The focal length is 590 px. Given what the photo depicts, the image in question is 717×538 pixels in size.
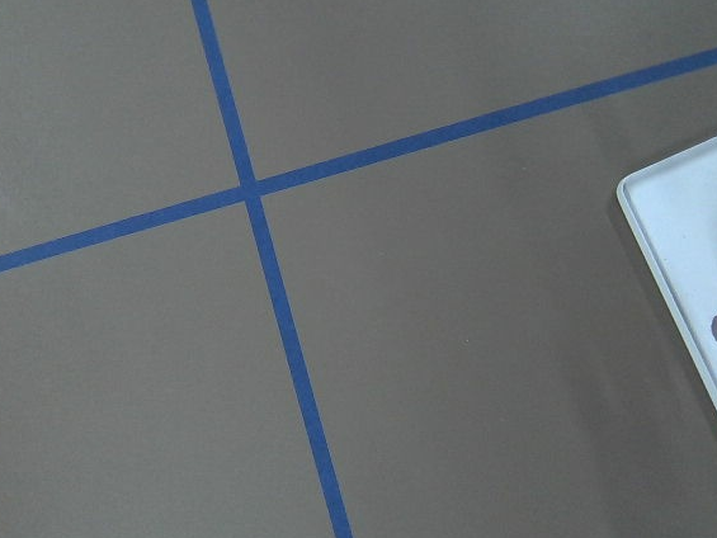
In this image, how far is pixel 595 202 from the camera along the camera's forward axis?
0.362 metres

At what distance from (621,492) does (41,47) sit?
452mm

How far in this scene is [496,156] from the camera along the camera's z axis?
365mm

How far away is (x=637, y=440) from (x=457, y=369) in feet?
0.371

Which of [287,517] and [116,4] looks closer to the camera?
[287,517]

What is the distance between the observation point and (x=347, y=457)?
1.160 feet

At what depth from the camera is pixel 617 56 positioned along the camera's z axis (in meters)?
0.368

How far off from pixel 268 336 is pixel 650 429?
23.3 centimetres

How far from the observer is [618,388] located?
354mm

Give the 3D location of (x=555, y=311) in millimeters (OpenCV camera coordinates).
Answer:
(118, 26, 358)

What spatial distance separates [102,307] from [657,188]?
1.139 ft

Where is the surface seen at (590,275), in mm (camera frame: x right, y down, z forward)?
(140, 4, 359)

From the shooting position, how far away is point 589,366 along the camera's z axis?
355 millimetres

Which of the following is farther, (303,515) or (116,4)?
(116,4)

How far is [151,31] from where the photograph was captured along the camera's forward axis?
1.224ft

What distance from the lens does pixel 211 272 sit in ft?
1.187

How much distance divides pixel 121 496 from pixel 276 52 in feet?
0.948

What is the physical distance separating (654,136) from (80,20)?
0.369 metres

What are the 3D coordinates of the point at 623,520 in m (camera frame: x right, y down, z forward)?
(0.155, 0.147, 0.349)

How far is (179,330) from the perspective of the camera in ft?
1.180
